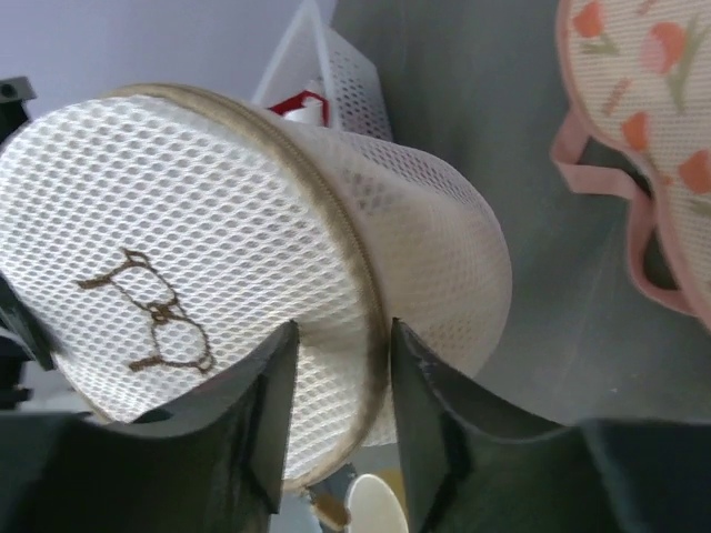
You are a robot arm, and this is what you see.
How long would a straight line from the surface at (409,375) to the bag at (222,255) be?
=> 7.2 cm
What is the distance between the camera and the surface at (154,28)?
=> 61.0 cm
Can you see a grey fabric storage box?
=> no
